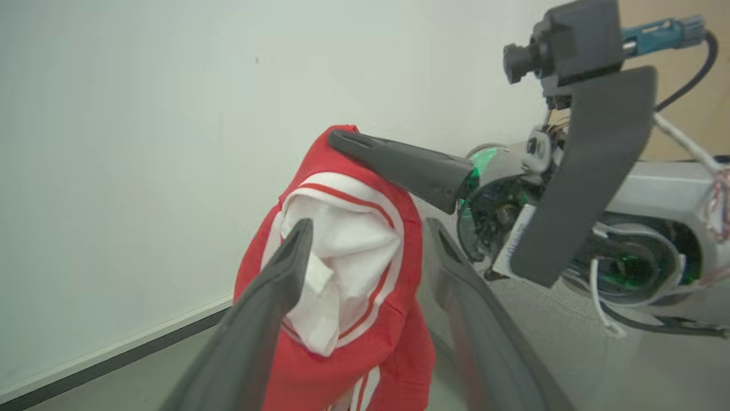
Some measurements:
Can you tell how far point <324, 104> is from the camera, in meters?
Approx. 0.626 m.

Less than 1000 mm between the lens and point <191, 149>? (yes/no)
Yes.

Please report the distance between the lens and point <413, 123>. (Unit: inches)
Approx. 32.6 in.

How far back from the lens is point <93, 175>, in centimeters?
Approx. 42.4 cm.

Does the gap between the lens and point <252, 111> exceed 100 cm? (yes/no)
No.

